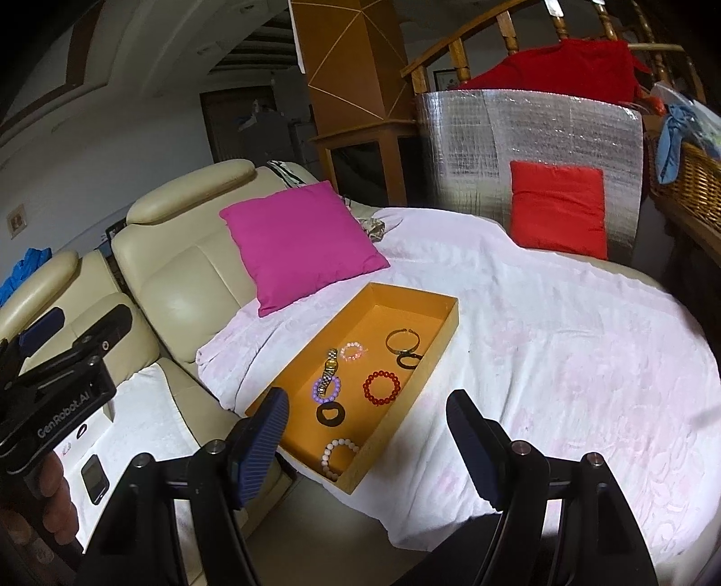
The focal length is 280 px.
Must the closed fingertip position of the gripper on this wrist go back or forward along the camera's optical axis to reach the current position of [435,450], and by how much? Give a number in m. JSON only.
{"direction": "forward", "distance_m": 0.209}

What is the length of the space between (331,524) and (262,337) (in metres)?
0.506

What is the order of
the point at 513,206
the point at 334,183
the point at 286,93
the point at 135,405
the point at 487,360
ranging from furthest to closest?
the point at 286,93
the point at 334,183
the point at 513,206
the point at 135,405
the point at 487,360

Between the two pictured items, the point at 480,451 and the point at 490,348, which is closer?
the point at 480,451

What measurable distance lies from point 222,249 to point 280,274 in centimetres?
22.4

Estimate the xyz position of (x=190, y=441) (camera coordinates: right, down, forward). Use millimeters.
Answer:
(-322, 229, 402)

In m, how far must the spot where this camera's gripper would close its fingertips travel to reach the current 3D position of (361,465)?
0.241

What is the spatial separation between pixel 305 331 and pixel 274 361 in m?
0.099

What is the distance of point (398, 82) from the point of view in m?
0.906

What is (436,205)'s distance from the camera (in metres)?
1.235

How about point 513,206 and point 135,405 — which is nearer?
point 135,405

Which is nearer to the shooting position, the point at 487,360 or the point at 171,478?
the point at 171,478

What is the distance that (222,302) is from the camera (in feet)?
2.285

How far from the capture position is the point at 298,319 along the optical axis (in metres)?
0.650

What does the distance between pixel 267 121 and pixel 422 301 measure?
4571 mm

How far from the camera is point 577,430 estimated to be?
0.281 metres

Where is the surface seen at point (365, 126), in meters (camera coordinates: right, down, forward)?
(0.002, -0.782, 0.938)

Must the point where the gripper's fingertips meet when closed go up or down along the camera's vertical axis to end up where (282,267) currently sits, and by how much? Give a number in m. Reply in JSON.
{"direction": "up", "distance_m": 0.170}

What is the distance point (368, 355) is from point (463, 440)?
15.96 inches

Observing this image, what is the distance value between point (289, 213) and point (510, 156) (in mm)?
914

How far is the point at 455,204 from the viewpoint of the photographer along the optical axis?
118.4 centimetres

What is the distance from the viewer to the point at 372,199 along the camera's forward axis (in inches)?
46.77

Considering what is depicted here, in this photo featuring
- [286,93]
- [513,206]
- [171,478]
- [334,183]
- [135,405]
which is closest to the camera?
[171,478]

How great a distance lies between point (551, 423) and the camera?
306mm

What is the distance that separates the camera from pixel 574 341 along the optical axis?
0.403 m

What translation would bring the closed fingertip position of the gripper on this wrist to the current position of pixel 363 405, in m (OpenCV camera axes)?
(-0.003, 0.100, 0.288)

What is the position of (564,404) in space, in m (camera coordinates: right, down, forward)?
(0.298, 0.129, 0.322)
